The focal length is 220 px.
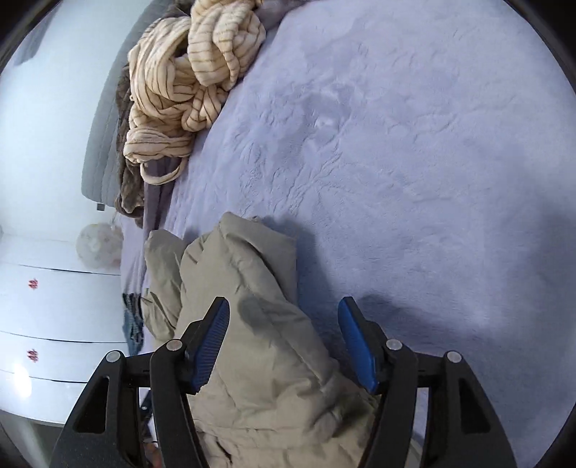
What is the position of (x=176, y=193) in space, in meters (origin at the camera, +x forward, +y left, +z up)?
(0.463, 0.244, 0.123)

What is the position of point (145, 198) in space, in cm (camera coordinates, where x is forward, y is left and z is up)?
(44.8, 32.7, 11.4)

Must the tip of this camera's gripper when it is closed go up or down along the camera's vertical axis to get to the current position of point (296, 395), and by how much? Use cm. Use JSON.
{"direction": "down", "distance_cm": 4.3}

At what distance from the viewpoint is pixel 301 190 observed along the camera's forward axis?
166 millimetres

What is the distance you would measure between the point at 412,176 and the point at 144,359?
0.157 m

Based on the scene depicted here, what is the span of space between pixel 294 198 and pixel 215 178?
0.508 ft

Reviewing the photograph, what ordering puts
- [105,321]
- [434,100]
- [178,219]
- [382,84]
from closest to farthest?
[434,100], [382,84], [178,219], [105,321]

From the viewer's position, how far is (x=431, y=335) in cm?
8.8

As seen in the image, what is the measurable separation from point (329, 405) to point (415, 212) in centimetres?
11.2

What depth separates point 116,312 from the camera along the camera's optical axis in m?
1.651

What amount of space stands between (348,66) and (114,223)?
1.864m

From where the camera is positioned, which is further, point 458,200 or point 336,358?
point 336,358

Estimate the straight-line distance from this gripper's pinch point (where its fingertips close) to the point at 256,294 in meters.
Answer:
0.019

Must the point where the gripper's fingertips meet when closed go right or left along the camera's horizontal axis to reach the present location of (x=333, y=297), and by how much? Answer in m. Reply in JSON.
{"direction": "right", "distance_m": 0.031}

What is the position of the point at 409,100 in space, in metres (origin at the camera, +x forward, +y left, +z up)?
(0.099, -0.079, 0.090)

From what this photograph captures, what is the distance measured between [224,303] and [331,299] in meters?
0.067

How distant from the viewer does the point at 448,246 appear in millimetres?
87

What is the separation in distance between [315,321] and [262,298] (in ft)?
0.141

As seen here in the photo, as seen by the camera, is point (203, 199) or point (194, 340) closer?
point (194, 340)

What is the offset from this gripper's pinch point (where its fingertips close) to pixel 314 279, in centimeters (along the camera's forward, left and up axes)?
(1.9, -2.1, 1.4)

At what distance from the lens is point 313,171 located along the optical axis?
158mm

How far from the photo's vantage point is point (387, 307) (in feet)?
0.359

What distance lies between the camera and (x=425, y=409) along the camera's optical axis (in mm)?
78

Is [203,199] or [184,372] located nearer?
[184,372]

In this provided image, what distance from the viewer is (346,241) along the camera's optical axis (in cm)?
13.4

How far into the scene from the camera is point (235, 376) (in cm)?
13.1

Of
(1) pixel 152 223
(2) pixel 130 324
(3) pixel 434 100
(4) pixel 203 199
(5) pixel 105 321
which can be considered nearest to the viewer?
(3) pixel 434 100
